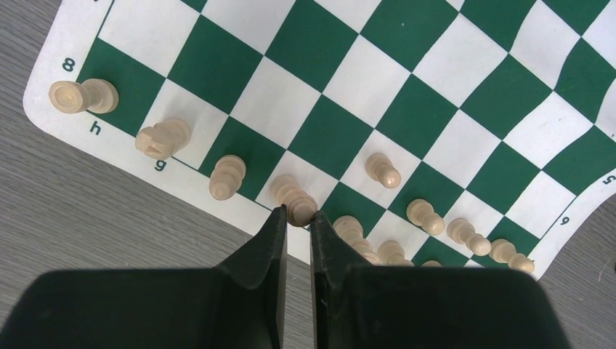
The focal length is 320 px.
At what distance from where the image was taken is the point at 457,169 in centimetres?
19.6

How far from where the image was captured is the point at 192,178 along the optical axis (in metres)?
0.180

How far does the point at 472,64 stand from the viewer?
0.177 metres

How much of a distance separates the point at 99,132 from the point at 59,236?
0.227 ft

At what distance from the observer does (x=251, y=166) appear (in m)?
0.182

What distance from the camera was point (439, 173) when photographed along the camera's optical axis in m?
0.195

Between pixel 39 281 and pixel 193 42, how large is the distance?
153 millimetres

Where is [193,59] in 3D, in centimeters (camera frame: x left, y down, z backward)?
(5.8, -6.2, -16.3)

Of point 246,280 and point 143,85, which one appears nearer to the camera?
point 246,280

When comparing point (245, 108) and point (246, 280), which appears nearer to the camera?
point (246, 280)

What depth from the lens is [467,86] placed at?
0.181m

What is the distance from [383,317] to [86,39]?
189 millimetres

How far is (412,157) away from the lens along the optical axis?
0.625 feet

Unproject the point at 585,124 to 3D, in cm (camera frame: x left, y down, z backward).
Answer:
(-17.3, -3.3, -19.2)

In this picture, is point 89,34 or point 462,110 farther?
point 462,110

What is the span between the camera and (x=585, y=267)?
0.231 metres

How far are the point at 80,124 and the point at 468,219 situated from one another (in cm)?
23.8

